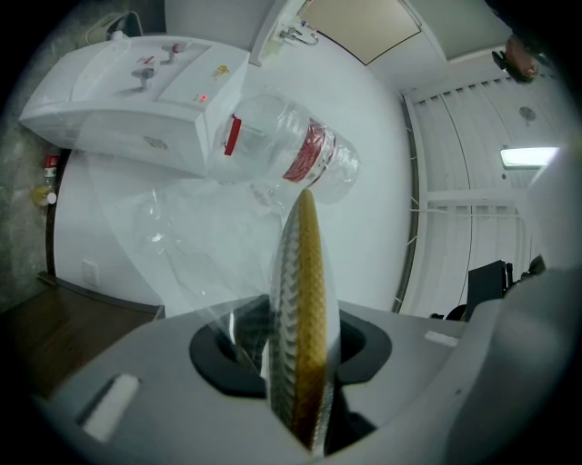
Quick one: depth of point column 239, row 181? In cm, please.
The depth is 43.9 centimetres.
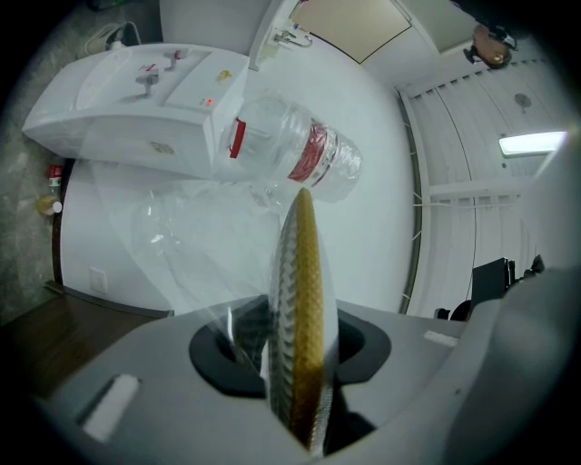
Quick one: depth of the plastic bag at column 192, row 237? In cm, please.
The depth is 38.8 centimetres.
